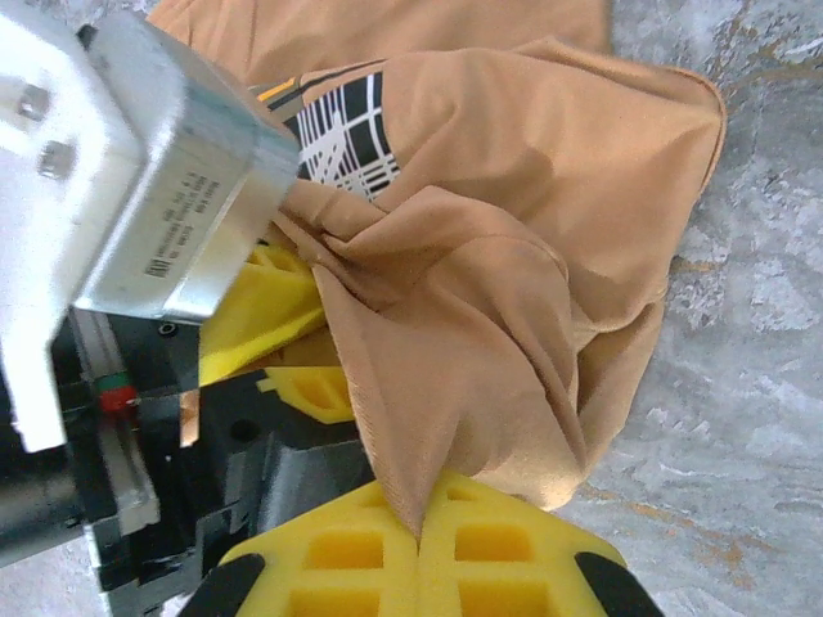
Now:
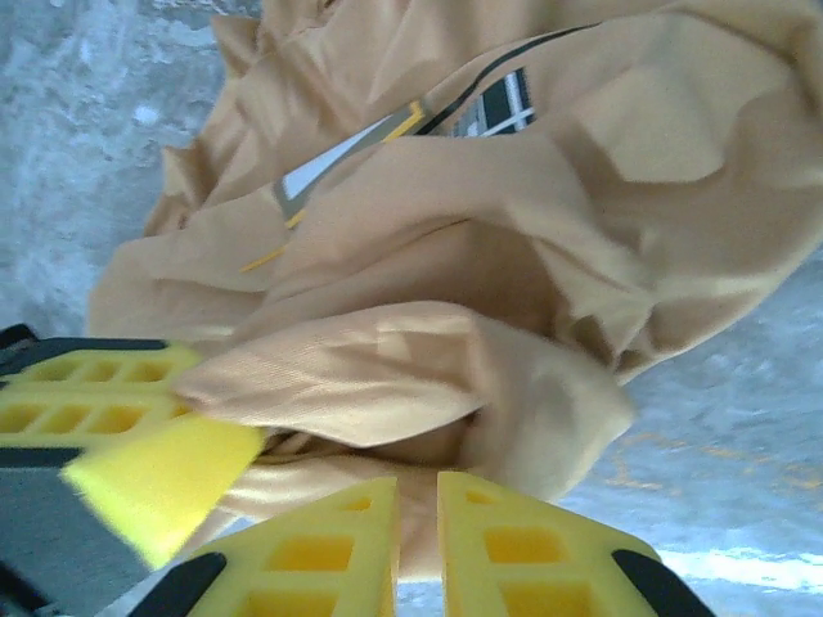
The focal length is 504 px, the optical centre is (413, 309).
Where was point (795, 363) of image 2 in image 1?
[733, 427]
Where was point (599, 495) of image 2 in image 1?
hidden
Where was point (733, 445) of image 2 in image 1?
[660, 504]
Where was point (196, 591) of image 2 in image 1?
on the gripper
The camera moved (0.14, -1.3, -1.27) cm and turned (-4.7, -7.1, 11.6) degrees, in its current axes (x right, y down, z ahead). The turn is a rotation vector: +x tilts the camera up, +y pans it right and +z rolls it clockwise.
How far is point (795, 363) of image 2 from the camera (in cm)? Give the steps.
Same point in image 1: (733, 427)
Lens distortion: small
Without the rotation = (733, 427) rotated by (4.7, 7.1, -11.6) degrees = (839, 315)
Parallax in y = 315 - 363 = -48 px
Pixels from centre = 315 - 309 = 6 px
Depth = (focal length × move down - pixels from centre × move ahead) / parallax = (504 × (-1.3) - 6 × (-1.27)) / (-48) = (-655.2 - (-7.62)) / (-48) = -647.58 / (-48) = 13.5 cm
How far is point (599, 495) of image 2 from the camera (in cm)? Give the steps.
Same point in image 1: hidden, so can't triangulate
Depth by eye ≈ 17.4 cm
